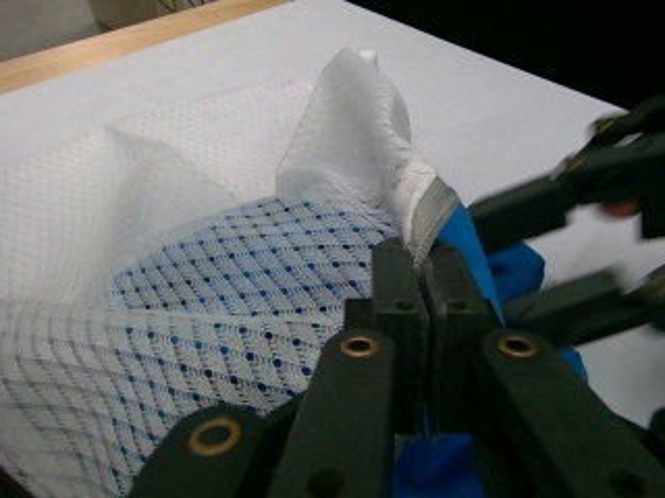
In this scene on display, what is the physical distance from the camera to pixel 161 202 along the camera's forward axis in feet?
0.864

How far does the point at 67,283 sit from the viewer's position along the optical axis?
229 millimetres

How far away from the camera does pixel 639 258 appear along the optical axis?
0.242 meters

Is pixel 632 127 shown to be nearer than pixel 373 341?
No

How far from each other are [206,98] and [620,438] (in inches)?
13.68

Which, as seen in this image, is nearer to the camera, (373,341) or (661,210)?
(373,341)

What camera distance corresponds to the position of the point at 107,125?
31.7 centimetres

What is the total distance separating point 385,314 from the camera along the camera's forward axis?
0.080 metres

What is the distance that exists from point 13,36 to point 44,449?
78.63 inches

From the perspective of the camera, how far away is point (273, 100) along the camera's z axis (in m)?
0.346

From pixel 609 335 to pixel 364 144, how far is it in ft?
0.356

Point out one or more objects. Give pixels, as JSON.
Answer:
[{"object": "netting", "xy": [237, 281]}]

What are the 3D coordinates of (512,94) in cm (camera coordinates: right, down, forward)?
(15.0, -13.0, 36.6)

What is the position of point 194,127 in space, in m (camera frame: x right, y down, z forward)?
(-0.095, -0.084, 0.320)

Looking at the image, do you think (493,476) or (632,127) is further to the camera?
(632,127)

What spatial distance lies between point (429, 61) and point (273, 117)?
0.545 feet

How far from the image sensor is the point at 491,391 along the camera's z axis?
0.215 ft

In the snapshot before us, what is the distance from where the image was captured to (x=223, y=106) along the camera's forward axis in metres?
0.338
